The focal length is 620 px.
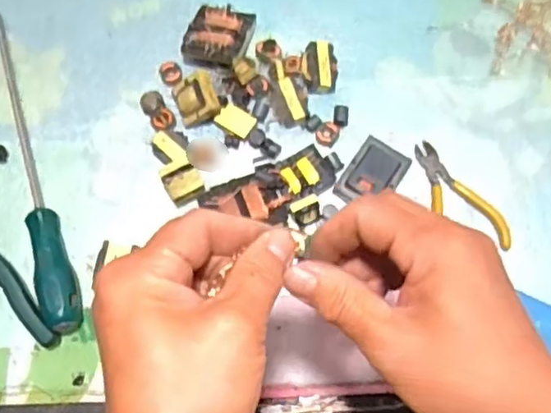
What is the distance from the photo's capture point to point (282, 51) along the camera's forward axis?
536mm

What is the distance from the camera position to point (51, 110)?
0.53m

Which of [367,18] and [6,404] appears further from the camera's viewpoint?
[367,18]

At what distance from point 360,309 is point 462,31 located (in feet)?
1.19

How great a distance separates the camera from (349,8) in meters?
0.56

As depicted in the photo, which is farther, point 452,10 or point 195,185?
point 452,10

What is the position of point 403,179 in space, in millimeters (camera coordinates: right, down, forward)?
(104, -22, 506)

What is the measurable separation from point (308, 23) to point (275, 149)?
12.6cm

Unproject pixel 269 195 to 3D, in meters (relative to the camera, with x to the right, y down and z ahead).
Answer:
(-0.004, -0.008, 0.489)

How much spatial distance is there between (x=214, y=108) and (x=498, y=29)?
0.25m

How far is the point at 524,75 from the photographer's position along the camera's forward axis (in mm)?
521

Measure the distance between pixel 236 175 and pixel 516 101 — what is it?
0.789ft

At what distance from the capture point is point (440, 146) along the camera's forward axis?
20.30 inches

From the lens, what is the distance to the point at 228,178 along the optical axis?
50.0 centimetres

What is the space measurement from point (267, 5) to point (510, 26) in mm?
211

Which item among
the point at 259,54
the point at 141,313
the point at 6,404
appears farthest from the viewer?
the point at 259,54

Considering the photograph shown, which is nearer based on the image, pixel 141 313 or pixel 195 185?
pixel 141 313

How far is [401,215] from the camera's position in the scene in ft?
0.87

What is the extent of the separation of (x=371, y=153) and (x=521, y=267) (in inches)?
5.78

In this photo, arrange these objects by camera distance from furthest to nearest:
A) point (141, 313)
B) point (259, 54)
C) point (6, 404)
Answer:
point (259, 54) → point (6, 404) → point (141, 313)

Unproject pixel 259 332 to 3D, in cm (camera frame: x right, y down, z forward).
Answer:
(-0.6, 4.8, 24.1)

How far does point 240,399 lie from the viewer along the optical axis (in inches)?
9.08

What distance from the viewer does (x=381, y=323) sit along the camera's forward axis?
0.26m
